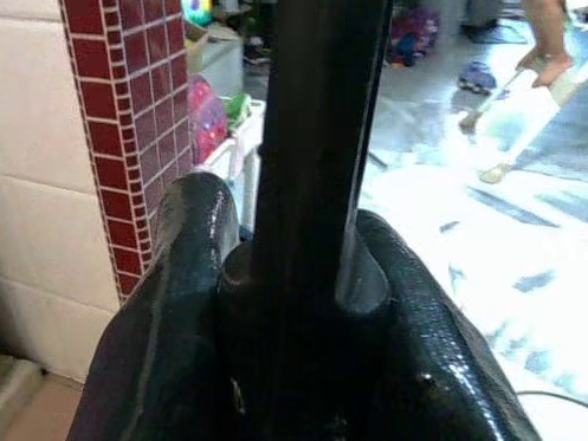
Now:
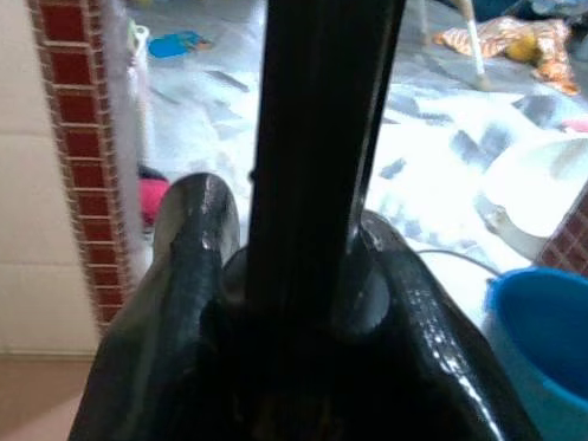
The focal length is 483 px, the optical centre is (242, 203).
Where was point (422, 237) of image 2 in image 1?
[549, 374]
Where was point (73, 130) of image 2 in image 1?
[107, 190]
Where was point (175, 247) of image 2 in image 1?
on the gripper
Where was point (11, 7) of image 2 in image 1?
[61, 83]
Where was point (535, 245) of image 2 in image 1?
out of view
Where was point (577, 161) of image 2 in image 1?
out of view
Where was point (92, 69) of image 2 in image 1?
[119, 139]
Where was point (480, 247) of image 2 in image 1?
out of view
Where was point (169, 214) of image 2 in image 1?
on the gripper
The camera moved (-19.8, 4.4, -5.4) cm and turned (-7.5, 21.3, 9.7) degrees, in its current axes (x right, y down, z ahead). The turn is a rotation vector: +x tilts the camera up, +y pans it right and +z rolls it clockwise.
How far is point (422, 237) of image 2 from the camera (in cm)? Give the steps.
In image 1: (549, 374)
Lens distortion: small
Without the rotation = (549, 374) rotated by (7.5, -21.3, -9.7) degrees = (347, 255)
Parallax in x = 347 - 422 = -75 px
Pixels from centre = 347 - 242 = 105 px
Depth = (focal length * move right - pixels from centre * move ahead) / parallax = (483 * (-19.8) - 105 * (-5.4)) / (-75) = (-9563.4 - (-567)) / (-75) = -8996.4 / (-75) = 120.0 cm
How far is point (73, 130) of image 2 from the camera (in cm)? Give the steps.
In image 1: (107, 190)
Lens distortion: small
Without the rotation = (107, 190) rotated by (7.5, -21.3, -9.7) degrees = (-129, 162)
Parallax in x = -129 - 73 = -202 px
Pixels from centre = -129 - 242 = -371 px
Depth = (focal length * move right - pixels from centre * move ahead) / parallax = (483 * (-19.8) - (-371) * (-5.4)) / (-202) = (-9563.4 - 2003.4) / (-202) = -11566.8 / (-202) = 57.3 cm
